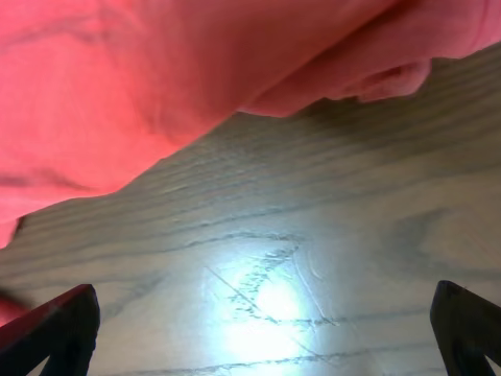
TCP vertical move in camera frame for the red cloth at pixel column 82, row 85: up
sideways offset of the red cloth at pixel column 82, row 85 from fingertips: 9.9 centimeters left
